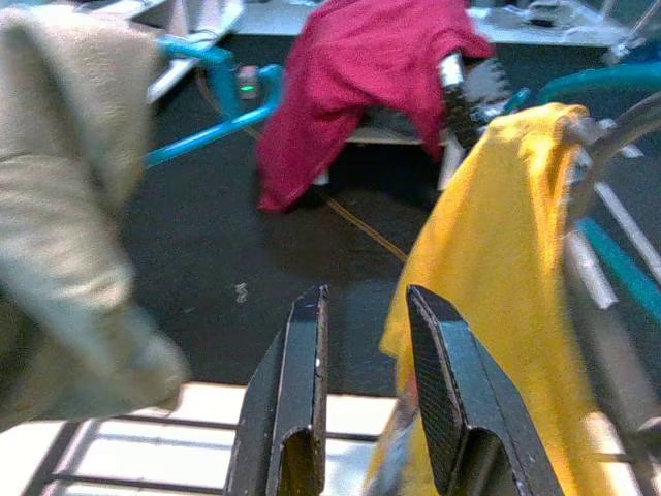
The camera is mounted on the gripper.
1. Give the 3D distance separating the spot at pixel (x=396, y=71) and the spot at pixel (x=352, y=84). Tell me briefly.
~12.7 centimeters
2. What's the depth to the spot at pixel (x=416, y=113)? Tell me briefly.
Depth: 105.7 centimeters.
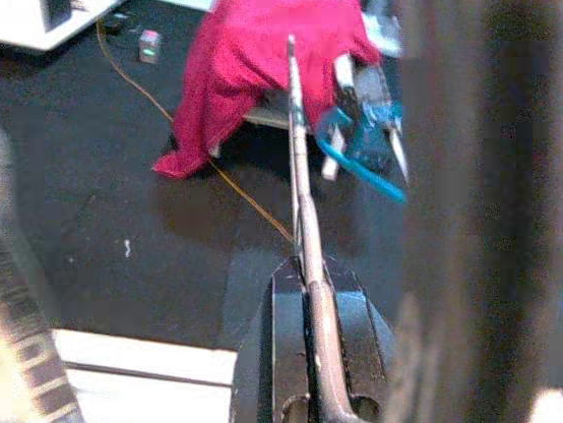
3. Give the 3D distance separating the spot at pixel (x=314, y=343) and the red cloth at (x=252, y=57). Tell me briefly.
~120.0 centimeters
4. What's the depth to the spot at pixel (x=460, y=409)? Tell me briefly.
Depth: 6.3 centimeters.
